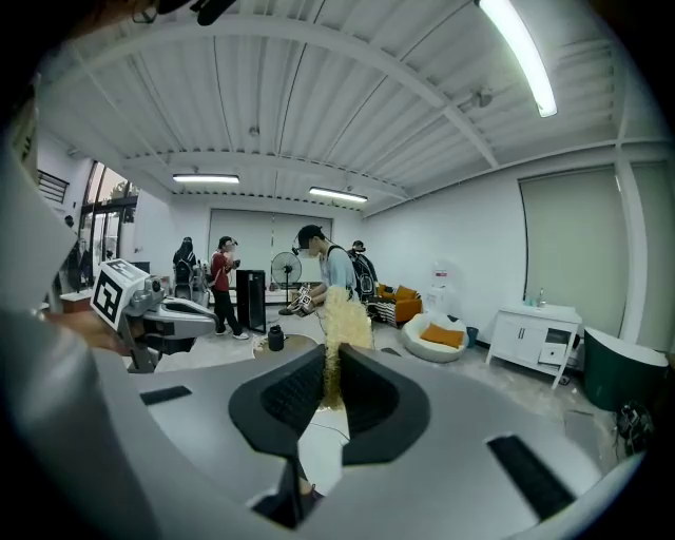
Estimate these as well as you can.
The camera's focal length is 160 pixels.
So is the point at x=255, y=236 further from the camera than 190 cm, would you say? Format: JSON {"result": true}
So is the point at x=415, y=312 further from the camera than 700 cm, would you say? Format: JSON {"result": false}
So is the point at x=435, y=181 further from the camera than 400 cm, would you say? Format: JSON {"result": false}
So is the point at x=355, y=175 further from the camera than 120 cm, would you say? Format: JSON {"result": true}
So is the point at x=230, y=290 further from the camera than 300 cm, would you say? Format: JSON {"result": true}
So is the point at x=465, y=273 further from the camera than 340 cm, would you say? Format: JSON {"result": false}
